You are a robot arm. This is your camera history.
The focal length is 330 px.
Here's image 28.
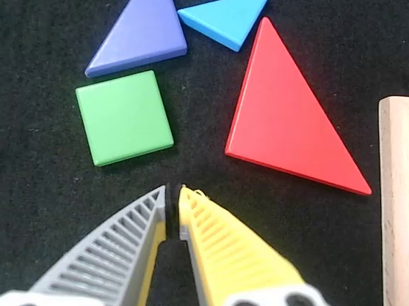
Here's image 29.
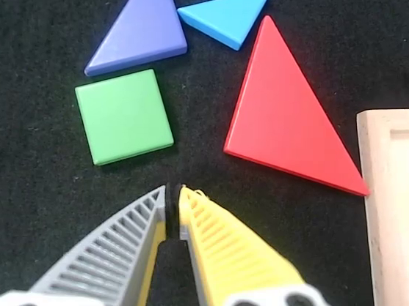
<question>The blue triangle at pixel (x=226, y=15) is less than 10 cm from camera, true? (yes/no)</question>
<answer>No.</answer>
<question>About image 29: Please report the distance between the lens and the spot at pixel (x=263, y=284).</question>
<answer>In camera coordinates, the spot at pixel (x=263, y=284) has a depth of 8.6 cm.</answer>
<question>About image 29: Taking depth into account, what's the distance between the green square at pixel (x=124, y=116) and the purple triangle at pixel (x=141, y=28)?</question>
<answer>The Euclidean distance from the green square at pixel (x=124, y=116) to the purple triangle at pixel (x=141, y=28) measures 4.5 cm.</answer>
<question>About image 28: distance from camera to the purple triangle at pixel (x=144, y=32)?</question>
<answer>The camera sees the purple triangle at pixel (x=144, y=32) at a depth of 16.2 cm.</answer>
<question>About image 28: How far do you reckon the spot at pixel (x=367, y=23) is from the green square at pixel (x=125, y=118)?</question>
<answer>A straight line from the spot at pixel (x=367, y=23) to the green square at pixel (x=125, y=118) would be 13.9 cm long.</answer>
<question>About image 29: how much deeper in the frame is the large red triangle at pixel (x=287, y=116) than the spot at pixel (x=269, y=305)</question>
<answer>From the viewpoint, the large red triangle at pixel (x=287, y=116) is farther than the spot at pixel (x=269, y=305) by approximately 9.0 cm.</answer>
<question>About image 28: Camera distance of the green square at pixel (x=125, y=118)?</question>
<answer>The green square at pixel (x=125, y=118) lies at roughly 15.6 cm from the camera.</answer>
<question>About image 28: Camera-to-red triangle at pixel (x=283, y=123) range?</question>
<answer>From the lens, the red triangle at pixel (x=283, y=123) is about 16.5 cm away.</answer>
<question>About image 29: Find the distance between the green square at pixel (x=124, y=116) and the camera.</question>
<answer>From where the picture was taken, the green square at pixel (x=124, y=116) is about 15.6 cm away.</answer>
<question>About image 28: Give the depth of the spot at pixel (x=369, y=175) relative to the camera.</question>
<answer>Relative to the camera, the spot at pixel (x=369, y=175) sits at a depth of 16.8 cm.</answer>
